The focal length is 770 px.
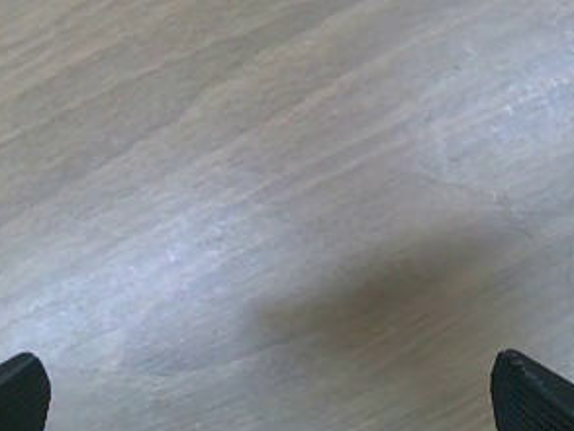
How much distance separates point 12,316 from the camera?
0.777 feet

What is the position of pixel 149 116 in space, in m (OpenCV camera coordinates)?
(-0.040, -0.029, 0.228)

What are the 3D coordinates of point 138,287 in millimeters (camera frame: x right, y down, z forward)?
(-44, 21, 228)

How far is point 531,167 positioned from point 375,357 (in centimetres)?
6.7

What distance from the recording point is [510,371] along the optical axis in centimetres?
13.5

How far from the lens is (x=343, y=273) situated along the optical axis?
0.216 meters

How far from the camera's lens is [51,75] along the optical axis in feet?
0.768

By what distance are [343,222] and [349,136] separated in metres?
0.024

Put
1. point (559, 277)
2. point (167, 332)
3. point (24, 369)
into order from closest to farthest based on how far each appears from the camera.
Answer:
point (24, 369), point (559, 277), point (167, 332)

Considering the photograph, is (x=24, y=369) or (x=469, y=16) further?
(x=469, y=16)

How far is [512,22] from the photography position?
0.208 meters

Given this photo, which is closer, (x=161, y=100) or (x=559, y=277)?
(x=559, y=277)

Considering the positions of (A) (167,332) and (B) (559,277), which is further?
(A) (167,332)

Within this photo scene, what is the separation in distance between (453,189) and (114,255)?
0.330 feet

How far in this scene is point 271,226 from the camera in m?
0.221

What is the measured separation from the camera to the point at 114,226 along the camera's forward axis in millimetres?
230

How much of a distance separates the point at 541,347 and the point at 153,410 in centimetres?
11.4

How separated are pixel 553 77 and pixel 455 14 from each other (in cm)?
3.1

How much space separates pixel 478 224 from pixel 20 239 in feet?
0.448

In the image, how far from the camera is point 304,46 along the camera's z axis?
0.219m

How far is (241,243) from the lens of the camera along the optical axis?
0.729ft

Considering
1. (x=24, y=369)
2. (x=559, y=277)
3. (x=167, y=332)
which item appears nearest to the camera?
(x=24, y=369)

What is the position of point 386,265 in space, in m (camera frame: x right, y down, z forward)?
(0.028, 0.014, 0.214)
